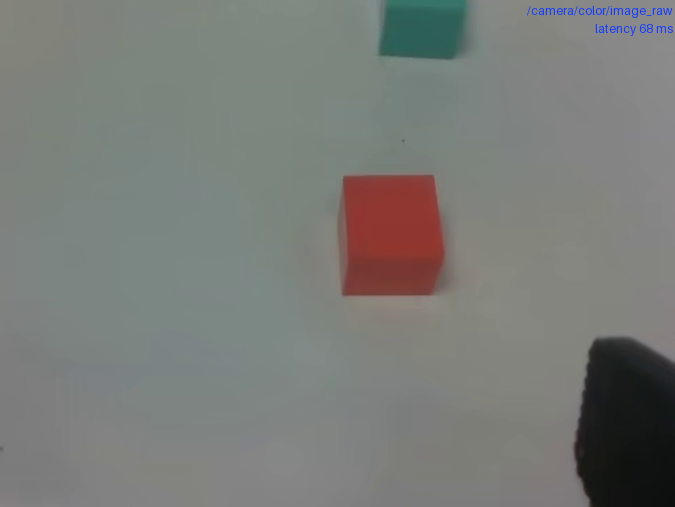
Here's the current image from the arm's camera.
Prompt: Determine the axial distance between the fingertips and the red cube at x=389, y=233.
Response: 219 millimetres

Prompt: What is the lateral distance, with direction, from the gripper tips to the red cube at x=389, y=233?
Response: 68 millimetres right

